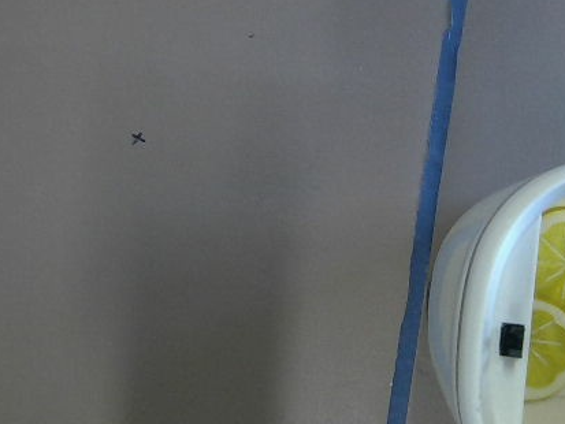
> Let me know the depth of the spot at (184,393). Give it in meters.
roughly 0.359 m
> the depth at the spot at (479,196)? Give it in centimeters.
roughly 34.5 cm
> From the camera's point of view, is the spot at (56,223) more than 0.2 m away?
yep
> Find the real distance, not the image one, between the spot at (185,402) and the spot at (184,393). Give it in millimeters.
roughly 6 mm
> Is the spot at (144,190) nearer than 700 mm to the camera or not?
yep
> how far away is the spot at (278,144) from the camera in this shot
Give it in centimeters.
roughly 35.6 cm
